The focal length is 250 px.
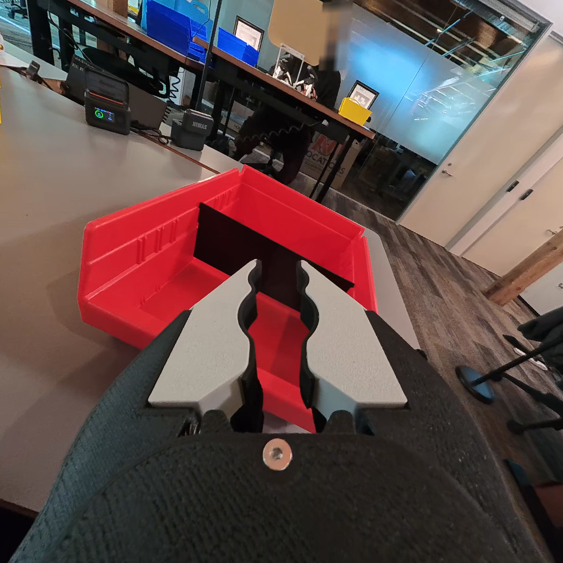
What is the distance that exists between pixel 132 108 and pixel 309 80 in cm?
166.9

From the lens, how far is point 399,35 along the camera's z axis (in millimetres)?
2885

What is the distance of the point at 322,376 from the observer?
7.0 centimetres

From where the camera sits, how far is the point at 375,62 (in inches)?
119.60

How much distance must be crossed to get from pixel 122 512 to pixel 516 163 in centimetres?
480.1

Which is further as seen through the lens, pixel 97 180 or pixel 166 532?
pixel 97 180

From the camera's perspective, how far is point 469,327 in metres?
2.184

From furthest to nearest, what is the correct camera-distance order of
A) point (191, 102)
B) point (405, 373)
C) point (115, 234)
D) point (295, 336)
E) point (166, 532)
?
point (191, 102)
point (295, 336)
point (115, 234)
point (405, 373)
point (166, 532)

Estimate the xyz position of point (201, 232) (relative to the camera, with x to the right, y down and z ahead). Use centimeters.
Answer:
(-9.6, -5.8, 29.1)

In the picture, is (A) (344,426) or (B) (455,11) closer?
(A) (344,426)

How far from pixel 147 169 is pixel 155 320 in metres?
0.404

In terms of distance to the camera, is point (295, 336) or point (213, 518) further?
point (295, 336)

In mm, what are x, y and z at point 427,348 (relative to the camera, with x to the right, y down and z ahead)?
(974, 445, 1639)

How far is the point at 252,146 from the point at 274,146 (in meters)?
0.165

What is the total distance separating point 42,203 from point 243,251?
9.66 inches

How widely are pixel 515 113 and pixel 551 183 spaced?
1097mm

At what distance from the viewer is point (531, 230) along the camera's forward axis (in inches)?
144.79

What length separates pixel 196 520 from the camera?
4.1cm

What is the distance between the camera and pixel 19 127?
0.390 meters

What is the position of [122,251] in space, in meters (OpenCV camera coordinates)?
(-0.120, -0.023, 0.184)

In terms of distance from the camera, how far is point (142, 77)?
2.082 meters

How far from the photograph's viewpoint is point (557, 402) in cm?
144.7

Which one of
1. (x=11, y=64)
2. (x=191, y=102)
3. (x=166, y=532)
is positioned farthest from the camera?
(x=191, y=102)
